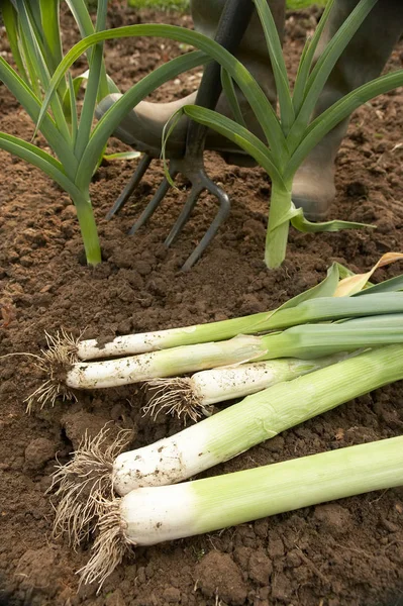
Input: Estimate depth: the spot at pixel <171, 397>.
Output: 45.9 in
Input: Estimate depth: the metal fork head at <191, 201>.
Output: 55.6 in
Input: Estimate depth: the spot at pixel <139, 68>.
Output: 77.7 in
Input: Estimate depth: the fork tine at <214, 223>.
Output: 54.8 in
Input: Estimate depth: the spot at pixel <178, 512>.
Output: 42.0 in
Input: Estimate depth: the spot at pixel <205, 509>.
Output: 42.1 in
